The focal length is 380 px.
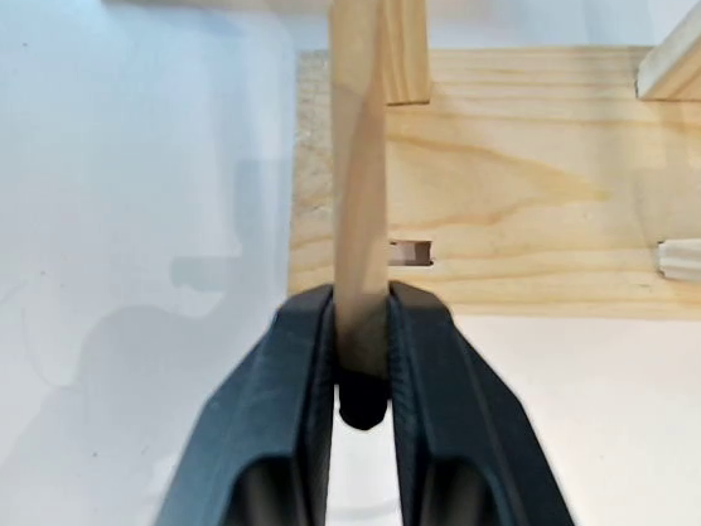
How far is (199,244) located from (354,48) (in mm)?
159

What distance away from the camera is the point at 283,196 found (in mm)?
214

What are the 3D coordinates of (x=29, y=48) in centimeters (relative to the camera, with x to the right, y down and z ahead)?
(-19.6, -13.1, 23.7)

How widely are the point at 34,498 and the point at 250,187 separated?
197 millimetres

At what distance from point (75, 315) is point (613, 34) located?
13.28 inches

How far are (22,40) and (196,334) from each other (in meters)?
0.215

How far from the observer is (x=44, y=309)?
20.7 cm

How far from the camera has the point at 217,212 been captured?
0.214 m

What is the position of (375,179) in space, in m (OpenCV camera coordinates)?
(0.005, -0.017, 0.078)

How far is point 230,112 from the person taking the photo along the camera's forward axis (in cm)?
22.5

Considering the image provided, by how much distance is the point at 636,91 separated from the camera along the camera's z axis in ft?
0.620

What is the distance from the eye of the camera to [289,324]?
7.3cm

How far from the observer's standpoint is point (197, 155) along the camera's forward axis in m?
0.221

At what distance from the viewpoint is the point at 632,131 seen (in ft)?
0.607

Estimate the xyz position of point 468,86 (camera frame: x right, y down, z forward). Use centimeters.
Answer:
(5.8, -8.7, 19.4)

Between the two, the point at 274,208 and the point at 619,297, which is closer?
the point at 619,297

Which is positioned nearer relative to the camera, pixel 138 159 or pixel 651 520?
pixel 651 520

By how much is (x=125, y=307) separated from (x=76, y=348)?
0.033 meters

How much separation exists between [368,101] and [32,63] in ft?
0.870

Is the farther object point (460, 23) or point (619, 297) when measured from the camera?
point (460, 23)

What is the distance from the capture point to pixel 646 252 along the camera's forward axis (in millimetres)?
174
